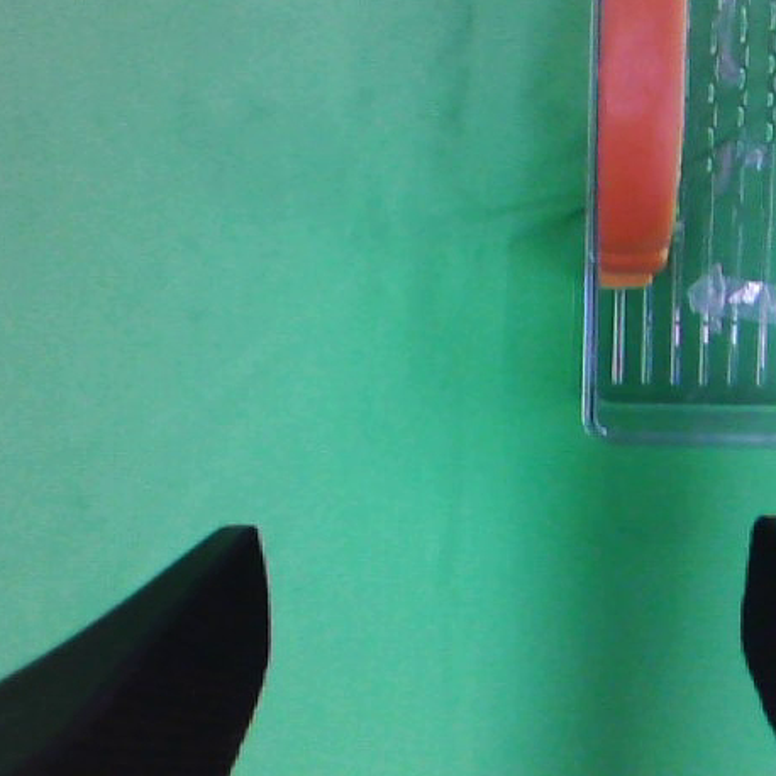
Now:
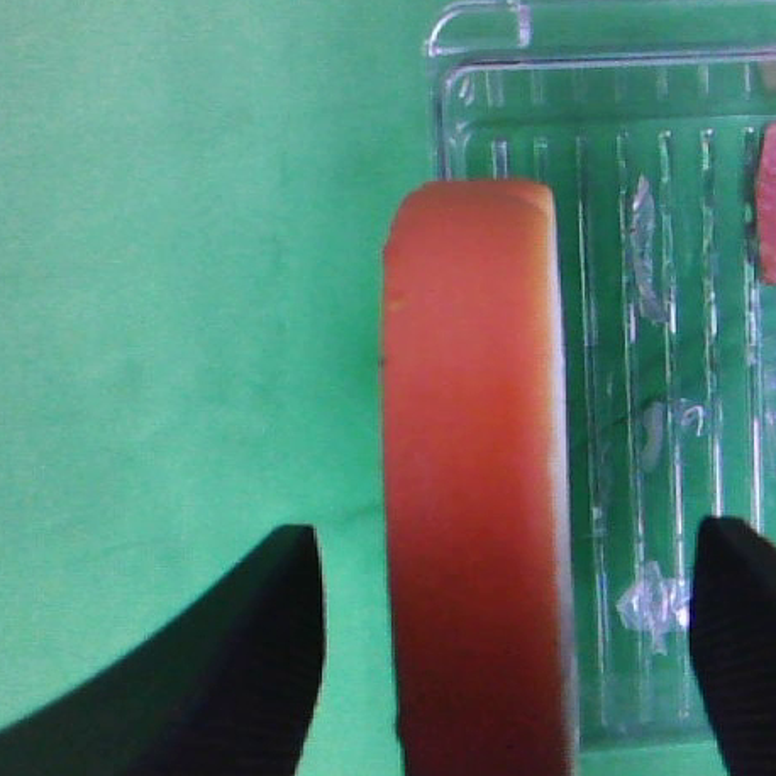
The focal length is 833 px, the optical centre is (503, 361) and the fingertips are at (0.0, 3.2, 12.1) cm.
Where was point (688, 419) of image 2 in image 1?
[751, 158]
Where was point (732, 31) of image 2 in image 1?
out of view
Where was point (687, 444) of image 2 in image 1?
[748, 177]
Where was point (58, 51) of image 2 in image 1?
out of view
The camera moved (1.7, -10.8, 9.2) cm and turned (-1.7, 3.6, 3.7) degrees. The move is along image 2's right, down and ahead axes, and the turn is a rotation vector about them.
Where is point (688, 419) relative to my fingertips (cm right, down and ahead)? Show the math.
Match in image 1: (751, 158)
Lens distortion: small
Without the rotation = (751, 158) rotated by (1.7, -3.6, -3.7) degrees = (683, 121)
Shift in y = 121 - 419 = -298 px
Pixels from centre = 121 - 361 = -240 px
Depth = (focal length * move down - pixels from centre * move ahead) / shift = (833 * (-10.8) - (-240) * 9.2) / (-298) = (-8996.4 - (-2208)) / (-298) = -6788.4 / (-298) = 22.8 cm
Right of the camera = (x - centre x) * depth / focal length = (688 - 503) * 22.8 / 833 = 5.1 cm
Down from the camera = (y - centre y) * depth / focal length = (419 - 361) * 22.8 / 833 = 1.6 cm
From the fingertips = (right, down, depth) - fingertips = (5.1, 1.6, 22.8) - (0.0, 3.2, 12.1) = (5.1, -1.6, 10.7) cm
Would the fingertips close on that exact spot? no
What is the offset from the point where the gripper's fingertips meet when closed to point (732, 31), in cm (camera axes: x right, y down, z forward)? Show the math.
Match in image 1: out of view, so can't triangulate
Depth by eye: about 21.9 cm
Right of the camera = (x - centre x) * depth / focal length = (732 - 503) * 21.9 / 833 = 6.0 cm
Down from the camera = (y - centre y) * depth / focal length = (31 - 361) * 21.9 / 833 = -8.7 cm
From the fingertips = (right, down, depth) - fingertips = (6.0, -8.7, 21.9) - (0.0, 3.2, 12.1) = (6.0, -11.9, 9.8) cm
Would the fingertips close on that exact spot? no
